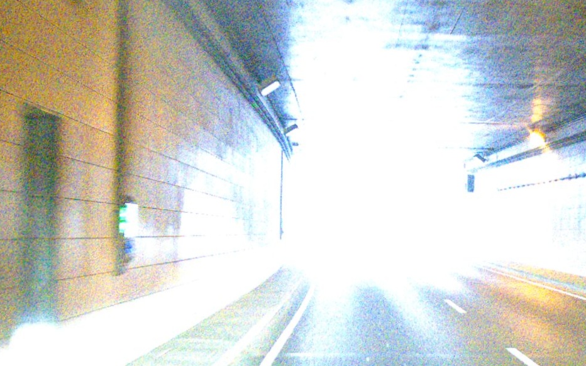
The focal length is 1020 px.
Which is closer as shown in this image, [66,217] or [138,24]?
[66,217]

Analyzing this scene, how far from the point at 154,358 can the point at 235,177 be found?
8.34 meters

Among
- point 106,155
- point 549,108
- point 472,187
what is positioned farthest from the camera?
point 472,187

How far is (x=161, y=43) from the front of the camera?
11777 millimetres

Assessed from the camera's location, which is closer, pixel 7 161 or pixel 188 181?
pixel 7 161

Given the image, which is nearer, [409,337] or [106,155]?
[106,155]

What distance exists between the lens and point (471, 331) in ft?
49.2

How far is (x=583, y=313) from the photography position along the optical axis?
1785 centimetres

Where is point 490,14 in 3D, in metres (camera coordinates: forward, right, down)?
(15.55, 3.03, -2.47)

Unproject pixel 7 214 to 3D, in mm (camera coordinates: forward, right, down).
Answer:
(6746, -1833, 200)

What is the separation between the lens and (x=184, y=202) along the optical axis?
44.2ft

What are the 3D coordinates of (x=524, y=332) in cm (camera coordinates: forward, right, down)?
(1491, 346, 213)

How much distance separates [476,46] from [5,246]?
1312 centimetres

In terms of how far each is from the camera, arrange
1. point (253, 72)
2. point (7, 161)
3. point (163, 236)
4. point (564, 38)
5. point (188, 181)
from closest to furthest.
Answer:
1. point (7, 161)
2. point (163, 236)
3. point (188, 181)
4. point (564, 38)
5. point (253, 72)

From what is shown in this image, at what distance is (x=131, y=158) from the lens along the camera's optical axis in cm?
1035

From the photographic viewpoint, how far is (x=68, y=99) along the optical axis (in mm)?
8107

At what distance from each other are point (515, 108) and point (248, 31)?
12.5 m

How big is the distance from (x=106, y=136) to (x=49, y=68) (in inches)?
70.9

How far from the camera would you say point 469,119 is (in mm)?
31581

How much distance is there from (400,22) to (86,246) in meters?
8.92

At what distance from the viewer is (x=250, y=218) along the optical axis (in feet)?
72.2

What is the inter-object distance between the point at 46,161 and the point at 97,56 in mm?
1700

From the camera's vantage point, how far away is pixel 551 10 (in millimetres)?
15040
